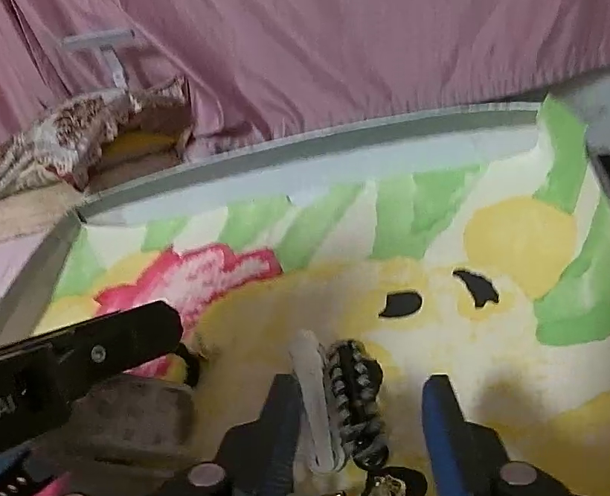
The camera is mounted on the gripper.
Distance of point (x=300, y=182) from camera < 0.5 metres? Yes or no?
yes

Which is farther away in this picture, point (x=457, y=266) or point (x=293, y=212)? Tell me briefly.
Looks like point (x=293, y=212).

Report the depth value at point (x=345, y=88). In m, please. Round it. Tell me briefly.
Close to 1.12 metres.

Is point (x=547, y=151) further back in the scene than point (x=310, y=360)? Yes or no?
yes

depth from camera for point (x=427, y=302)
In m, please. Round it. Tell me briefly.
Approximately 0.18 metres.

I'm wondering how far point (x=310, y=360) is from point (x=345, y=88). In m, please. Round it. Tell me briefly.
roughly 1.06 metres

